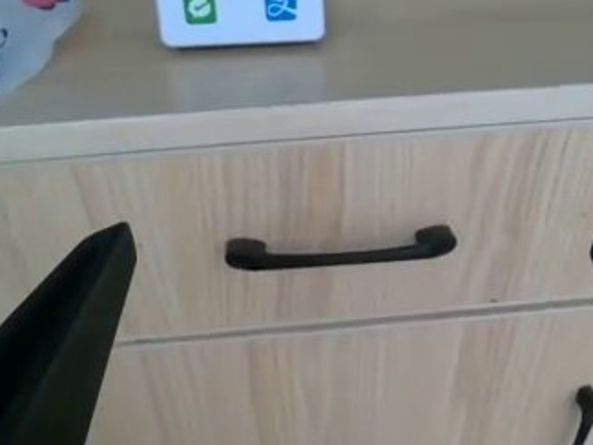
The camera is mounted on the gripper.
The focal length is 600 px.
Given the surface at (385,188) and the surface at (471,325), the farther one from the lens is the surface at (471,325).
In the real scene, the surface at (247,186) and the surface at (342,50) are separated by 11 centimetres, point to point.
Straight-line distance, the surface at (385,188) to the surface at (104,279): 25 centimetres.
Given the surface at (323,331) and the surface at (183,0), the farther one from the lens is the surface at (323,331).
